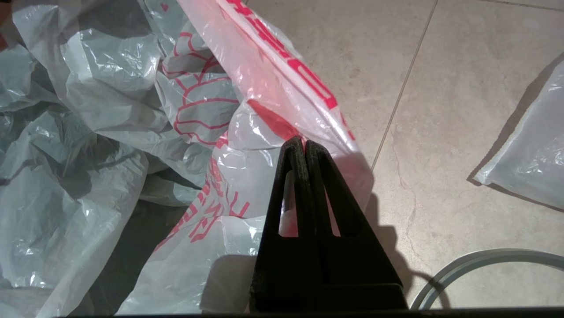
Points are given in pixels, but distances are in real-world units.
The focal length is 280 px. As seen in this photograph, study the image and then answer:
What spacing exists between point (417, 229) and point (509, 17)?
31.9 centimetres

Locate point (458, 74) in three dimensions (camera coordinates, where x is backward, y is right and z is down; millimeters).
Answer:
(-388, 240, -117)

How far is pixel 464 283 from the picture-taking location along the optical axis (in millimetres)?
329

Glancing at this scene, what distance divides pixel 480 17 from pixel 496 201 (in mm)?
258

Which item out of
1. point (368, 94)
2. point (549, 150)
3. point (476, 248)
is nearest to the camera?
point (549, 150)

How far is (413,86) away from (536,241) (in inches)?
9.24

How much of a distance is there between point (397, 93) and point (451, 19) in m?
0.14

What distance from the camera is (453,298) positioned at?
1.076 feet

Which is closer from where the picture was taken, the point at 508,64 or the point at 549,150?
the point at 549,150

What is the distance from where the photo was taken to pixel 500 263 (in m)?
0.33

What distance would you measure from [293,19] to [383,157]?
0.903 feet

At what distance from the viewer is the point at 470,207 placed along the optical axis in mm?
346

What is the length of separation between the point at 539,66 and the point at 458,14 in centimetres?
12.5

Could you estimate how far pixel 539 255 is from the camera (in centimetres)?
31.7

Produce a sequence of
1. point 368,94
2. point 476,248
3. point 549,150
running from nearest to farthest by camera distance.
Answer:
point 549,150
point 476,248
point 368,94

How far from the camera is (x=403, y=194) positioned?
369 millimetres

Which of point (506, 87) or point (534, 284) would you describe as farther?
point (506, 87)

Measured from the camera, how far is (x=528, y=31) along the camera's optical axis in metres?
0.38

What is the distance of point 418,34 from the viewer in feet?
1.37

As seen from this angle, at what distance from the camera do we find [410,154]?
1.245ft

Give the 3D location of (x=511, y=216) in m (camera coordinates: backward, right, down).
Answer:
(-0.333, 0.269, 0.067)

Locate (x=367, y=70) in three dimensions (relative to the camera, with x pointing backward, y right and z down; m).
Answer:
(-0.423, 0.126, -0.133)
